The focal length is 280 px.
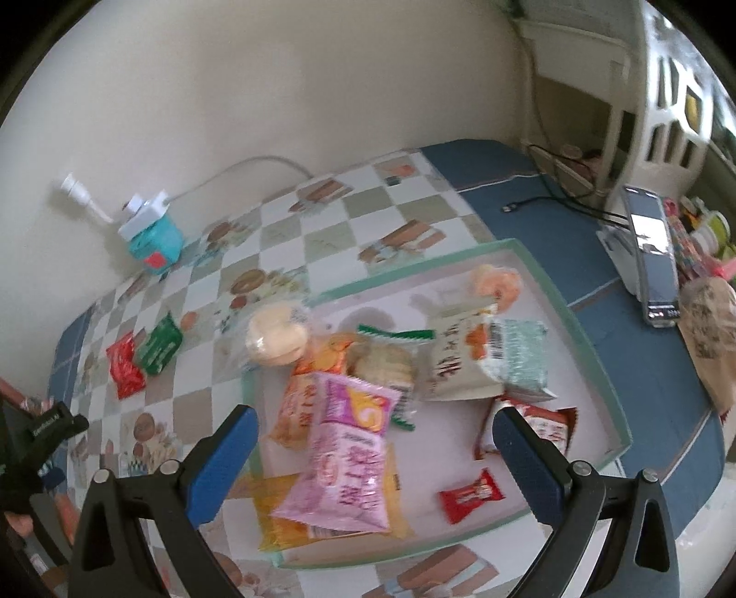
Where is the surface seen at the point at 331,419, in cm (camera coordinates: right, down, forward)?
(-2.4, 5.5, 15.6)

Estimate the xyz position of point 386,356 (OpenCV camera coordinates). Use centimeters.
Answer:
(1.0, 2.5, 22.1)

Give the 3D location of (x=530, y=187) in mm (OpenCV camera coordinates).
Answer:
(241, -209, 348)

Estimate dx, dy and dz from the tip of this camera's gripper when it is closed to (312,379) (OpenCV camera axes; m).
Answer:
(-0.049, 0.007, 0.085)

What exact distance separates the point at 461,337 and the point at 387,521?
0.142 metres

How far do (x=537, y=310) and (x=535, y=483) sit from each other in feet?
0.716

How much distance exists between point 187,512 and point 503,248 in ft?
1.031

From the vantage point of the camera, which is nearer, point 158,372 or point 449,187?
point 158,372

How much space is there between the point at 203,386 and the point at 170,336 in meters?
0.090

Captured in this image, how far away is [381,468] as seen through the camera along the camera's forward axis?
0.497ft

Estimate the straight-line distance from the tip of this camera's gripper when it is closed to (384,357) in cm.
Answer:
9.3

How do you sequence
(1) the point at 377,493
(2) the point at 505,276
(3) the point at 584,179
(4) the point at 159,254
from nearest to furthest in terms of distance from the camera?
1. (1) the point at 377,493
2. (2) the point at 505,276
3. (3) the point at 584,179
4. (4) the point at 159,254

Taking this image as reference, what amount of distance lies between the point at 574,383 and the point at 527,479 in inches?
7.14

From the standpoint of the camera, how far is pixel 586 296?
24.3 centimetres

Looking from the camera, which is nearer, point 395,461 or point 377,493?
point 377,493

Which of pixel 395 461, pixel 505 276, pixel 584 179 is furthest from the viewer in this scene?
pixel 584 179

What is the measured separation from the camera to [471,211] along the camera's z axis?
334 millimetres

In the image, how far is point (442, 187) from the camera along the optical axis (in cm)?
37.0

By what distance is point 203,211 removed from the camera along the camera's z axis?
429mm

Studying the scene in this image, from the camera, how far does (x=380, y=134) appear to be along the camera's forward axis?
0.420 metres

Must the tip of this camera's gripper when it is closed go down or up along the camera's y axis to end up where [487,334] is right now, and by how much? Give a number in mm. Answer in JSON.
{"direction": "up", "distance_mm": 29}

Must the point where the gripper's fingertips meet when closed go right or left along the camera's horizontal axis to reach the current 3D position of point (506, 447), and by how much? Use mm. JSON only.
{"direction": "right", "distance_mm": 48}

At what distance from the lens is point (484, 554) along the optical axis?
0.487ft

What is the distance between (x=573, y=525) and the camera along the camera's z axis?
4.1 centimetres

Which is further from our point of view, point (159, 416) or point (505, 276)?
point (159, 416)

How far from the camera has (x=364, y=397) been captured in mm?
177
